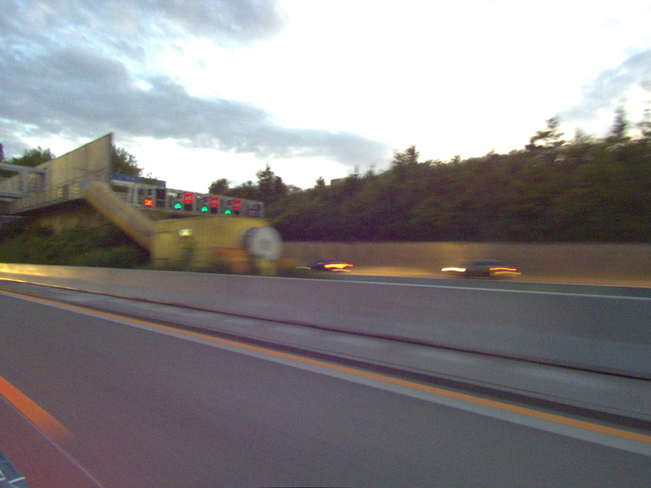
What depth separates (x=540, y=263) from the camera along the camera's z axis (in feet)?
102

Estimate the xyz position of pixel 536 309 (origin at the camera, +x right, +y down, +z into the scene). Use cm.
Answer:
(259, 78, 514)

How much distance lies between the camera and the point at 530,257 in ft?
104

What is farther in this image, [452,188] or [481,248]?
[452,188]

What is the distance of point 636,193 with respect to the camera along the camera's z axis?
30.9m

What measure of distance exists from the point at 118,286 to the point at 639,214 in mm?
34384

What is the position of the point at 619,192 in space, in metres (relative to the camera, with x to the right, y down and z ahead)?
(21.84, -3.68, 31.31)

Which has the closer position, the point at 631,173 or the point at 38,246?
the point at 38,246

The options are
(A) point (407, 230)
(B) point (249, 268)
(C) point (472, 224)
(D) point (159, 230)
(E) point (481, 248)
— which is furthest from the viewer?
(A) point (407, 230)

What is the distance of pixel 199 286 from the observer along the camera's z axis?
960 centimetres

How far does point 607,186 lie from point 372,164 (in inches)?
1234

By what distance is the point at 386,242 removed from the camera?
136 feet

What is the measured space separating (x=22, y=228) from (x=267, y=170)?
36.1 metres

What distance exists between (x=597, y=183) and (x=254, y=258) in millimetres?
29165

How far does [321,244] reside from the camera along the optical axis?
44652 millimetres

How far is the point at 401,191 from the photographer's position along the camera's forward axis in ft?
150

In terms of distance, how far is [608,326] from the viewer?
185 inches

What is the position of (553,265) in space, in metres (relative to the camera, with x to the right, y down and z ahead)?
(16.62, 1.51, 30.56)

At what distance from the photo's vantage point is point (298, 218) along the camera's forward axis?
51.5m

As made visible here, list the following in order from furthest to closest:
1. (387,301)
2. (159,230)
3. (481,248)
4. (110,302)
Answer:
(481,248) → (159,230) → (110,302) → (387,301)

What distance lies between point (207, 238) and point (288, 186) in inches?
2097

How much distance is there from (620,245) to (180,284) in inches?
1155
